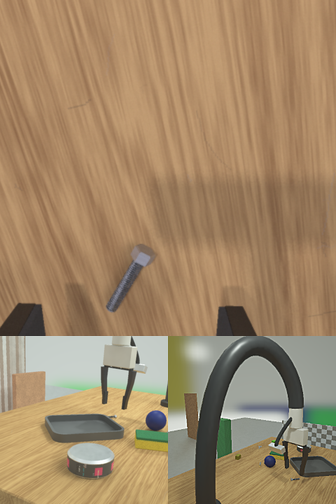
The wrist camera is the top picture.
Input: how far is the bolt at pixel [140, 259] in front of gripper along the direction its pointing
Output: The bolt at pixel [140, 259]: 3.0 cm.
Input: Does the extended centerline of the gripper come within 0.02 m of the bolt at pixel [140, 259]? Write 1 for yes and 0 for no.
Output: 1
